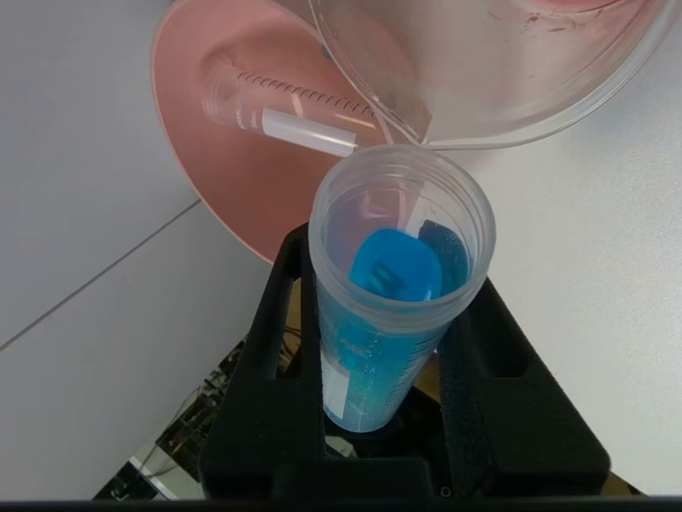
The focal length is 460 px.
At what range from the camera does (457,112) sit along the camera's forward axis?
12.2 centimetres

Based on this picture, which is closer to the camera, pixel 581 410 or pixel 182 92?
pixel 182 92

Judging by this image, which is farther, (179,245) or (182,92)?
(179,245)

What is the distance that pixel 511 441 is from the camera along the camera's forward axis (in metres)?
0.07

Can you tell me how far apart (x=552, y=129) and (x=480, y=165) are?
0.488 feet

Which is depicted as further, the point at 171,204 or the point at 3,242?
the point at 171,204

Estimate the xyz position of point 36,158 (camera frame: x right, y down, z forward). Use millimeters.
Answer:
(-182, -58, 268)

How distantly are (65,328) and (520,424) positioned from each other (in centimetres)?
39.2

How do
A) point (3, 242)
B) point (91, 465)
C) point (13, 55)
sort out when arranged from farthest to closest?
point (91, 465)
point (3, 242)
point (13, 55)

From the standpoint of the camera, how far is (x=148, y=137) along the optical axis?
0.34m

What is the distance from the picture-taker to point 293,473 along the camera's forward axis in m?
0.06

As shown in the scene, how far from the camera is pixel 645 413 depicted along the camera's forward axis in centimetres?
28.4

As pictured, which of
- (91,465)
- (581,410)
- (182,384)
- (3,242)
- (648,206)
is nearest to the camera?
(648,206)

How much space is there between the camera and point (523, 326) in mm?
300

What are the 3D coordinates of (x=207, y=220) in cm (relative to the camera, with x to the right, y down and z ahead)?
(-13.8, -3.7, 47.0)

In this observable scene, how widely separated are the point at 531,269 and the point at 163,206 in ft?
0.99

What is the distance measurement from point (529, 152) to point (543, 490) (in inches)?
7.48

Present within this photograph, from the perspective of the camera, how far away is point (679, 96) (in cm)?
17.4

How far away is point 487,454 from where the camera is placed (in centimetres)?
6.8

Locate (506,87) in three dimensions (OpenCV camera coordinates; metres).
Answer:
(0.076, -0.078, 0.210)

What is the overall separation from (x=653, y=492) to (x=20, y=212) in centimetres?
46.6

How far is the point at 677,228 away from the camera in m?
0.20

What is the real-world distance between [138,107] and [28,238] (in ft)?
0.37
